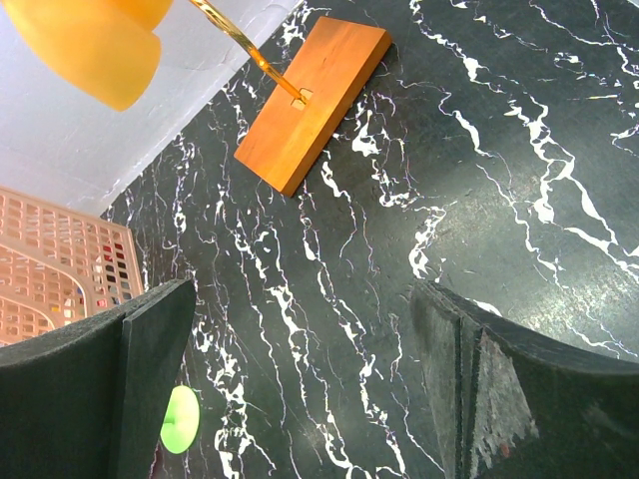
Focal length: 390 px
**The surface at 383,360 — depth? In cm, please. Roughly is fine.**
34 cm

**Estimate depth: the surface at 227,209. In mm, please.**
532 mm

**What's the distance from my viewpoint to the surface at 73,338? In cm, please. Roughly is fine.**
8 cm

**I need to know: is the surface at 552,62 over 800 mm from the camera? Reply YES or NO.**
NO

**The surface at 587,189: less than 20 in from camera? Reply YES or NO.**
YES

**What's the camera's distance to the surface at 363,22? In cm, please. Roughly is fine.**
48 cm

